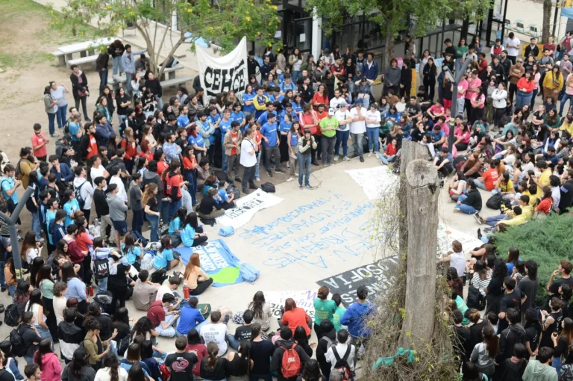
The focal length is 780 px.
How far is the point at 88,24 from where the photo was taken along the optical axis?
2616 cm

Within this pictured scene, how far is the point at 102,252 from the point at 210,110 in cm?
550

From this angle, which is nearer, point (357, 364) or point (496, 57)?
point (357, 364)

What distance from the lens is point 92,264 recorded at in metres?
13.7

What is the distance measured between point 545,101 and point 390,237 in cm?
1274

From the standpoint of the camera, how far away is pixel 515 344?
1021cm

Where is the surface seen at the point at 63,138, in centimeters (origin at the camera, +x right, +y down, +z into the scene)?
(-463, -108, 1625)

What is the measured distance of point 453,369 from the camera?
32.0 feet

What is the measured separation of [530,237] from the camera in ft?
45.3

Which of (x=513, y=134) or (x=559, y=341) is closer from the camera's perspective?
(x=559, y=341)

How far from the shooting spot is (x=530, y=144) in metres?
17.6

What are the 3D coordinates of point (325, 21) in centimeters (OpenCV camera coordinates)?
(116, -501, 2319)

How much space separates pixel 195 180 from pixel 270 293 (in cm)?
377

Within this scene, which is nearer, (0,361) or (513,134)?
(0,361)

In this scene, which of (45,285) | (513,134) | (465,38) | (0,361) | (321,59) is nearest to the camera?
(0,361)

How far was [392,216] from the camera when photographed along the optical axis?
31.4 ft

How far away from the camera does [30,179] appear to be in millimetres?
14180

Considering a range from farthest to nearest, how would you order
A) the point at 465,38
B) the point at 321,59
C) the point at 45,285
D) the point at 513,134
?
1. the point at 465,38
2. the point at 321,59
3. the point at 513,134
4. the point at 45,285

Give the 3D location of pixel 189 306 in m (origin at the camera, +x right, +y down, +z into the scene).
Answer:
(-1.46, 1.75, 11.82)

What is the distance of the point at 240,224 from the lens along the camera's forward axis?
15.7m

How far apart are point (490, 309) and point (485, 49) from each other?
53.4ft

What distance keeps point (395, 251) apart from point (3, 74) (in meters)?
17.5

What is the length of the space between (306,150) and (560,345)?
7.75 meters
